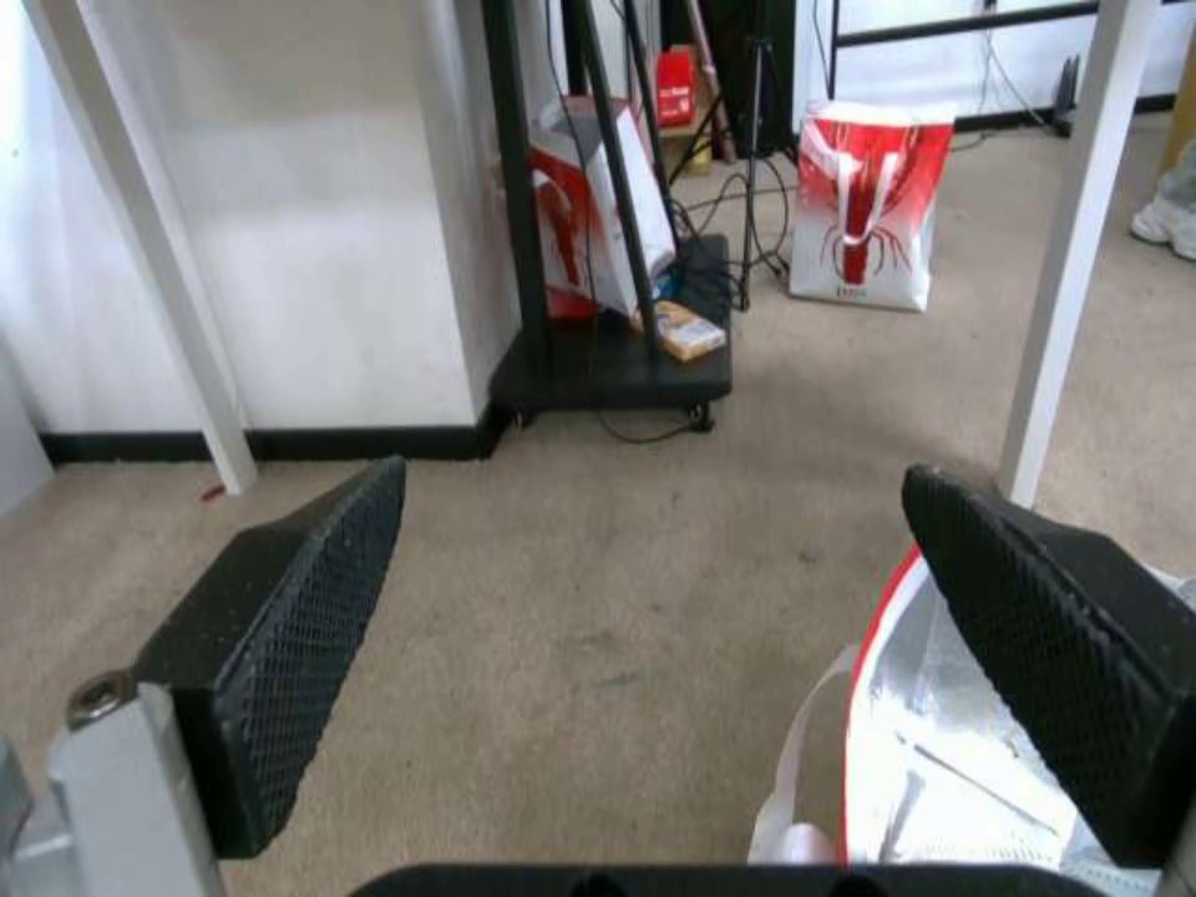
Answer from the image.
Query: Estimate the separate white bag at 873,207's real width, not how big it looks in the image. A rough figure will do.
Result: 26 centimeters
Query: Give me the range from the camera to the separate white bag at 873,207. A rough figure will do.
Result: 121 centimeters
